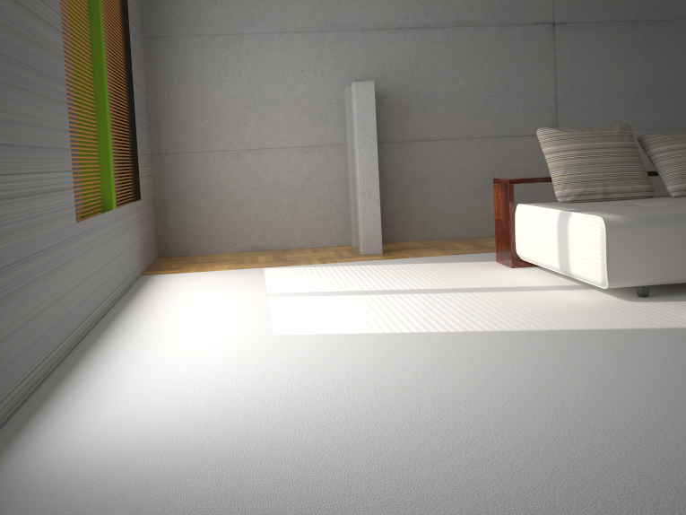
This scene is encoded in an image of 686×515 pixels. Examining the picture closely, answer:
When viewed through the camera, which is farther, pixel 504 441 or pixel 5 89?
pixel 5 89

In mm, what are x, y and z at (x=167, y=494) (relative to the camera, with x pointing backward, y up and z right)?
(-2380, -696, -518)

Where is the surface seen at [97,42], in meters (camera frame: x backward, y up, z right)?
(-5.60, 1.54, -1.77)

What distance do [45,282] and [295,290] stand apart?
2352 millimetres

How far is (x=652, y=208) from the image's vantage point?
5.23 m

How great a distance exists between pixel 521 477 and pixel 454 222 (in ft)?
21.4

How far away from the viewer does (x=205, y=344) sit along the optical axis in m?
4.27

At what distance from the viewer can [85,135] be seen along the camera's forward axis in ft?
17.2

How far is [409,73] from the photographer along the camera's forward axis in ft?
27.9

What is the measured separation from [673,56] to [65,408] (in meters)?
7.93

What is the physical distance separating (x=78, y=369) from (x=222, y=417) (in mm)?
1183

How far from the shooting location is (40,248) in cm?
373

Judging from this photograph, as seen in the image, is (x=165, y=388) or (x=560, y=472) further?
(x=165, y=388)

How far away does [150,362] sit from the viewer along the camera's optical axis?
12.9ft

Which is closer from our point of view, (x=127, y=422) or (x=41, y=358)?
(x=127, y=422)

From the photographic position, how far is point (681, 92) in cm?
890

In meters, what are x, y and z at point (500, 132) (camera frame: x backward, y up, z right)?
(-8.70, 1.38, 1.74)

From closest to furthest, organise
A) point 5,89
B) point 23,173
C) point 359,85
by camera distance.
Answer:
point 5,89
point 23,173
point 359,85

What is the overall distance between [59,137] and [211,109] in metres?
4.20

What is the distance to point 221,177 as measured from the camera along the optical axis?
8.40 metres

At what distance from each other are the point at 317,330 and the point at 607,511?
98.5 inches

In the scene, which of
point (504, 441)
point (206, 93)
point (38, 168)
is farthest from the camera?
point (206, 93)

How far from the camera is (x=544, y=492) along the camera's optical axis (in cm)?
227
